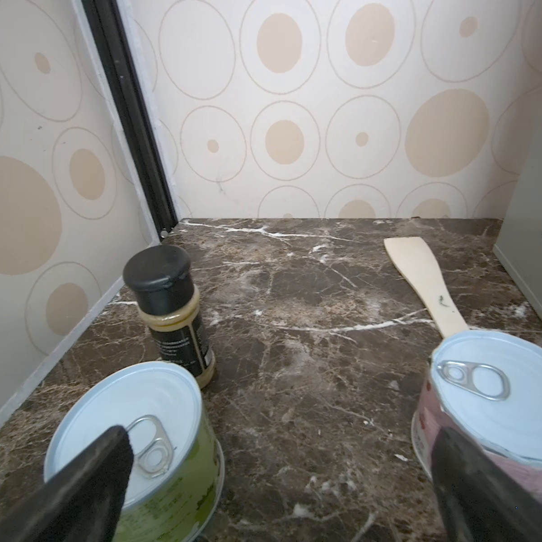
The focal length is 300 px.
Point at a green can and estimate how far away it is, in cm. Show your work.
Pixel: (147, 398)
Endpoints: (82, 397), (214, 509)
Size in pixels = √((214 - 82)² + (509 - 397)²) = 173 px
Physical size ≈ 9.5 cm
Distance from the camera = focal length × physical size / size in pixels = 300 × 9.5 / 173 = 16.5 cm
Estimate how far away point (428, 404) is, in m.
0.169
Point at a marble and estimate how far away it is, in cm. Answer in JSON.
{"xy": [325, 337], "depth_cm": 27.3}
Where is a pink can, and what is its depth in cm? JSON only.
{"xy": [500, 390], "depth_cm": 15.7}
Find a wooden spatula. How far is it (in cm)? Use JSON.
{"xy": [409, 253], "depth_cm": 36.3}
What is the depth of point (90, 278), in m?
0.393
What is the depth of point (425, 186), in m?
0.454
